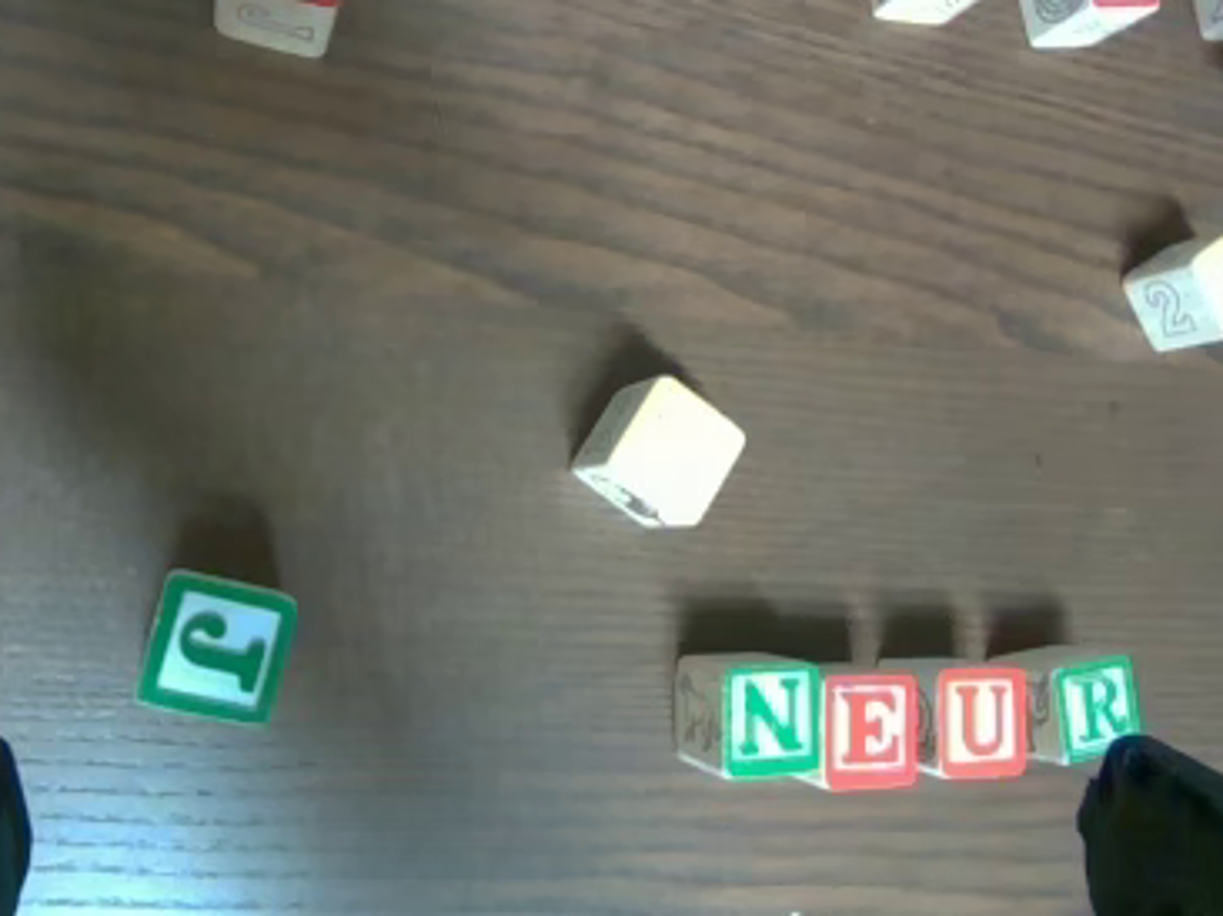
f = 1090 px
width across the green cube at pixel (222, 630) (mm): 29
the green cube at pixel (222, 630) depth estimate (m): 0.25
